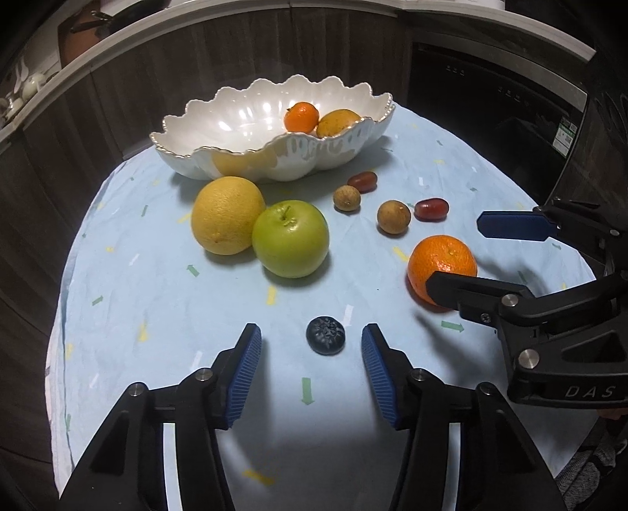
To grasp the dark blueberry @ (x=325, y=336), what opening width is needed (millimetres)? roughly 20 millimetres
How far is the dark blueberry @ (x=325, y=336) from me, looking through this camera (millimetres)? Maybe 120 millimetres.
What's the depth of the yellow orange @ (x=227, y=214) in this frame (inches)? The depth is 5.5 inches.
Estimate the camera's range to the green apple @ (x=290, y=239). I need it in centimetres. Close to 13.1 centimetres.
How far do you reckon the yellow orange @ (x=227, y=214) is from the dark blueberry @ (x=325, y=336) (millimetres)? Estimated: 92 millimetres.
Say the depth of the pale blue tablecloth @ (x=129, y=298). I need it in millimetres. About 150 millimetres from the camera.
